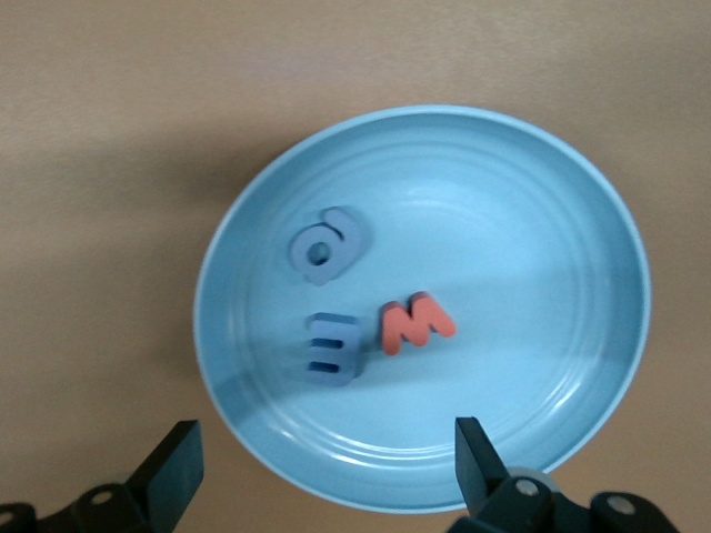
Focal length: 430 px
Prompt: find the forward offset of the dark blue letter near (331, 349) from the fingertips along the approach axis
I need it in cm.
Response: 4.4 centimetres

Prompt: How far is the sky blue plate near (554, 221) laterally from where the fingertips are, in cm?
Response: right 9.6 centimetres

Prompt: Is the red letter near (413, 322) beyond where the jaws end up after a 6 centimetres advance along their pointing direction?
Response: no

Prompt: Left or right: which way must the jaws travel to line up with the red letter near (413, 322)?
Response: right

Prompt: find the forward offset of the grey-blue letter near (322, 248) from the fingertips along the approach axis
I need it in cm.
Response: 3.7 centimetres

Prompt: By how much should the gripper move forward to bring its tips level with the sky blue plate near (554, 221), in cm?
Response: 2.9 centimetres

